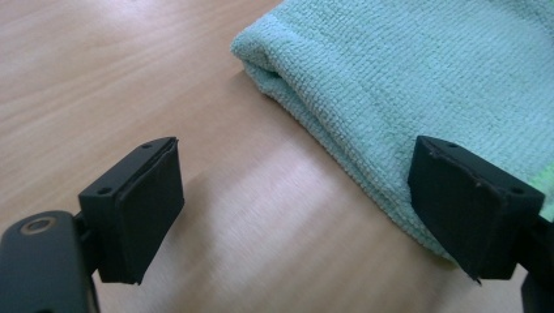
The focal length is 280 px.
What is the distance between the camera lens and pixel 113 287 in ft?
0.306

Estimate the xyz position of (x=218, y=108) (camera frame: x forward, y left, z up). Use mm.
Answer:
(124, 26, 21)

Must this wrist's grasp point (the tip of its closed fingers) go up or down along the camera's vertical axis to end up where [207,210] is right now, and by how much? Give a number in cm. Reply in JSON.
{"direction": "down", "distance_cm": 2.5}

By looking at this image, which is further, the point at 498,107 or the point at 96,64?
the point at 96,64

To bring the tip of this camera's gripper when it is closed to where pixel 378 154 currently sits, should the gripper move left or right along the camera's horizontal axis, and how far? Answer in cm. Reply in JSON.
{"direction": "right", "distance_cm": 2.9}

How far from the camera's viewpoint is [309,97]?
101mm

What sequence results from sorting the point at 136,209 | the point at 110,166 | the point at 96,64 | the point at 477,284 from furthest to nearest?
the point at 96,64 > the point at 110,166 > the point at 477,284 > the point at 136,209

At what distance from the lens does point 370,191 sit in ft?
0.329

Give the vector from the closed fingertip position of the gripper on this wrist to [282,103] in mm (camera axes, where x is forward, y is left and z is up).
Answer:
(14, 2, 18)

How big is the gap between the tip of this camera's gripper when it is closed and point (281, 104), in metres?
0.024

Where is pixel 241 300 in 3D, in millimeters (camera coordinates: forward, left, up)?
(92, 12, -47)

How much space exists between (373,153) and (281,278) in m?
0.052

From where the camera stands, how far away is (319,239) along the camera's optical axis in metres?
0.099

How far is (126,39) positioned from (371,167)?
0.135 m

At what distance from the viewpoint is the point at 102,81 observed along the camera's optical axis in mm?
132

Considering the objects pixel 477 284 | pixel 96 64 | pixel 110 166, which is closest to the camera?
pixel 477 284

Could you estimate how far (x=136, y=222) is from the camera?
0.069m

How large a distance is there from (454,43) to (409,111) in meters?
0.044

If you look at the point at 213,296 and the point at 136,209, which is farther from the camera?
the point at 213,296

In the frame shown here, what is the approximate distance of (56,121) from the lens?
4.83 inches

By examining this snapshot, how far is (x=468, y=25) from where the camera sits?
0.124m

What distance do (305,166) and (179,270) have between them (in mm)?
58

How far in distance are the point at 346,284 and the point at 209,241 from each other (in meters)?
0.049

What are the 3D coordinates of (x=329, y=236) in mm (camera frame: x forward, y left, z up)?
(100, -19, -28)

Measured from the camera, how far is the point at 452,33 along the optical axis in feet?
0.396

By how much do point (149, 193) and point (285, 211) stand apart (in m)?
0.048
